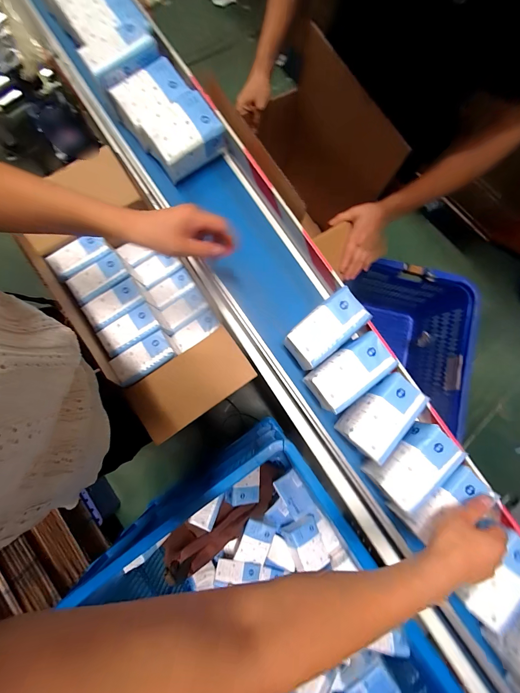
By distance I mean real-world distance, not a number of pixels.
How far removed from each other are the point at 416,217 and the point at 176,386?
1.29 meters

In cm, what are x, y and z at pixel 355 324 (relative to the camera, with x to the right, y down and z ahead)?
(14.3, -3.3, 41.0)

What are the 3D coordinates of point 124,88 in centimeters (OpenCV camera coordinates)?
(-23.1, -43.9, 46.6)

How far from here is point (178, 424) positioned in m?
0.52

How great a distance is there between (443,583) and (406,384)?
22.3cm

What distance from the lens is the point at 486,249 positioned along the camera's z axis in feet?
4.08

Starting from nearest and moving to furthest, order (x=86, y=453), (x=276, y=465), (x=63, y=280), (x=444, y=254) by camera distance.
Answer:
(x=86, y=453)
(x=63, y=280)
(x=276, y=465)
(x=444, y=254)

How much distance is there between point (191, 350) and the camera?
55.6 cm

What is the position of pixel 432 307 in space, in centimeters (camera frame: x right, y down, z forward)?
(75.8, -17.1, 120.8)

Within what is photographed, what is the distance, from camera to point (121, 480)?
118.3cm

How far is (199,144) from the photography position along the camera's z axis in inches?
18.56

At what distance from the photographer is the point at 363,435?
15.25 inches

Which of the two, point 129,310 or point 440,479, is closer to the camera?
point 440,479

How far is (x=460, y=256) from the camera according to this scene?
4.273ft

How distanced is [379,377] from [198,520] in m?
0.59

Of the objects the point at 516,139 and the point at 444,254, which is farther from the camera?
the point at 444,254

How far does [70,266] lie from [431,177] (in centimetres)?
70.9

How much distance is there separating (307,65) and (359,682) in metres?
1.44

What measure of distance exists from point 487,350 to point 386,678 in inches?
49.52

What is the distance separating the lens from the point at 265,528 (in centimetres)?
78.5

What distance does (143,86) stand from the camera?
1.524 feet

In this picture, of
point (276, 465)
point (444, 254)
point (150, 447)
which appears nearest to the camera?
point (276, 465)

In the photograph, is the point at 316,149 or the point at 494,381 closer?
the point at 316,149
